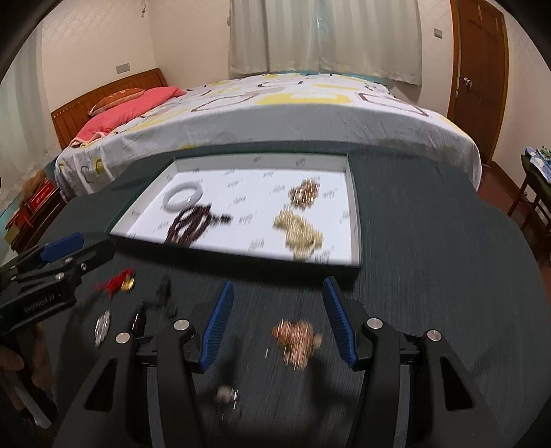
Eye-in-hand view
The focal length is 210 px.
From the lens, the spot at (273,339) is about 160 millimetres away.
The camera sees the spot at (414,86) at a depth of 1225 millimetres.
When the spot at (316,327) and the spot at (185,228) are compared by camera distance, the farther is the spot at (185,228).
